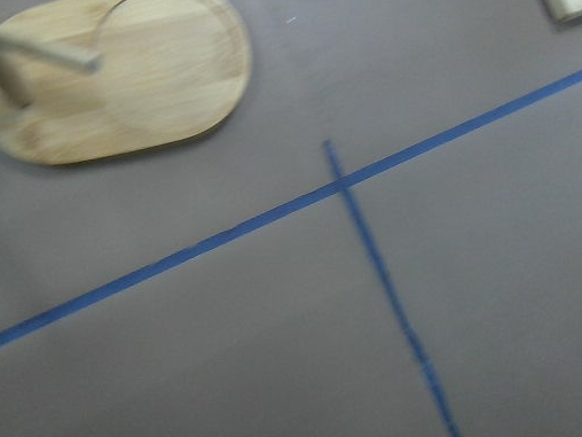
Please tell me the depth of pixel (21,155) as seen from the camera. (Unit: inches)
Somewhere near 15.9 inches.

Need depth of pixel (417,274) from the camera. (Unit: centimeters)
Approximately 45.5 centimeters.

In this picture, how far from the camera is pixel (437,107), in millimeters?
Approximately 481 millimeters.

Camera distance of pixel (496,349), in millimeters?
459 millimeters.

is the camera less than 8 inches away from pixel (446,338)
no

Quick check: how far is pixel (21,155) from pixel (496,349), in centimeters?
41.8 centimeters or so.

